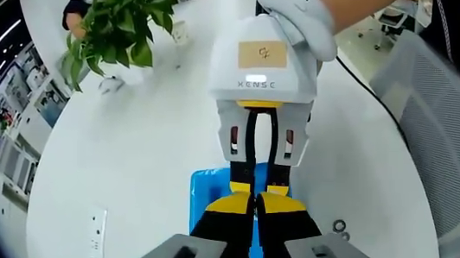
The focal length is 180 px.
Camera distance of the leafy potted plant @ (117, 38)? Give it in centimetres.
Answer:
32.8 centimetres
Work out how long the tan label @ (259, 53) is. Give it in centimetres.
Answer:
2.5 centimetres
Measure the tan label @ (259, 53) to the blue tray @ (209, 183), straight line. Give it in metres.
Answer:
0.207 metres
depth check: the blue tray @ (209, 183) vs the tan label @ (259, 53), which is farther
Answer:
the blue tray
